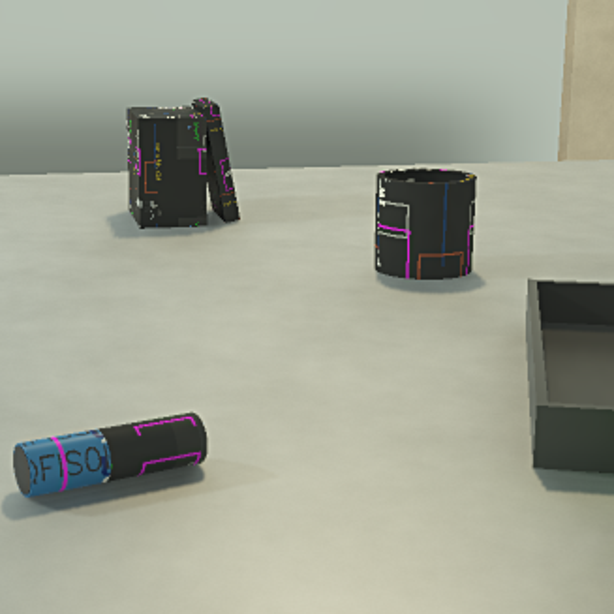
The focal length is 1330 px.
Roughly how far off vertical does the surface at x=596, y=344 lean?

90 deg

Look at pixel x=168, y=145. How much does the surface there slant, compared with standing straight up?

0 deg

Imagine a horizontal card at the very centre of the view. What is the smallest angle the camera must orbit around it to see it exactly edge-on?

14 deg

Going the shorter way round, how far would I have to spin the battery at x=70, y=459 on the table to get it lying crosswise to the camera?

32 deg

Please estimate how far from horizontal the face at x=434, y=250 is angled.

90 deg

